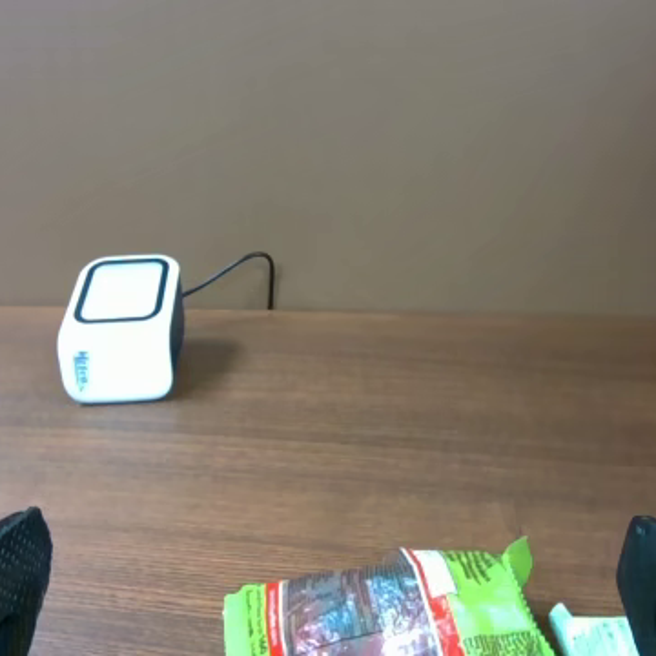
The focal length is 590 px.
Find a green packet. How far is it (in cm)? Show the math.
Location: (432, 604)
Endpoints: (226, 596), (522, 596)
Span in the image = 522 - 226 = 296 px
Actual span ≈ 13.0 cm
Distance from the camera = focal length · actual span / span in the image = 590 · 13.0 / 296 = 25.9 cm
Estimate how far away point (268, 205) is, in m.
0.598
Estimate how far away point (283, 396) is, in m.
0.485
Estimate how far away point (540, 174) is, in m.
0.554
